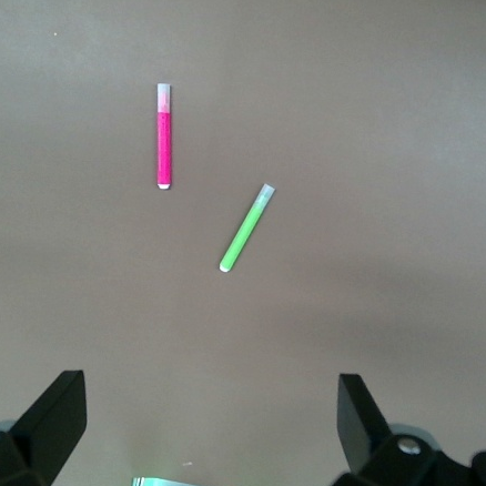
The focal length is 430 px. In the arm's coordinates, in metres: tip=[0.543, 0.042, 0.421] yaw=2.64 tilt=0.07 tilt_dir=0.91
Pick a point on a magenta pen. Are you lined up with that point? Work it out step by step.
Magenta pen: pixel (164, 138)
Spot straight below the gripper: (236, 215)
Offset right in the picture ≈ -0.091 m
Offset up in the picture ≈ 0.104 m
Picture right, in the arm's axes = (cos(yaw), sin(yaw)) = (cos(2.64), sin(2.64)) = (-0.877, 0.481)
Picture up, in the arm's axes = (-sin(yaw), cos(yaw)) = (-0.481, -0.877)
Move = offset right × picture right + offset up × picture up = -0.091 × (-0.877, 0.481) + 0.104 × (-0.481, -0.877) = (0.030, -0.135) m
Goal = tip + move = (0.543, 0.042) + (0.030, -0.135) = (0.573, -0.093) m
Length of the move = √(0.030² + (-0.135)²) = 0.138 m
Lined up (within 0.02 m)? 0.138 ≥ 0.02, so no
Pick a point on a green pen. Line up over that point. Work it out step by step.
Green pen: pixel (246, 229)
Spot straight below the gripper: (236, 215)
Offset right in the picture ≈ 0.014 m
Offset up in the picture ≈ -0.019 m
Picture right, in the arm's axes = (cos(yaw), sin(yaw)) = (cos(2.64), sin(2.64)) = (-0.877, 0.481)
Picture up, in the arm's axes = (-sin(yaw), cos(yaw)) = (-0.481, -0.877)
Move = offset right × picture right + offset up × picture up = 0.014 × (-0.877, 0.481) + (-0.019) × (-0.481, -0.877) = (-0.003, 0.023) m
Goal = tip + move = (0.543, 0.042) + (-0.003, 0.023) = (0.540, 0.065) m
Length of the move = √((-0.003)² + 0.023²) = 0.023 m
Already lined up (within 0.02 m)? 0.023 ≥ 0.02, so no
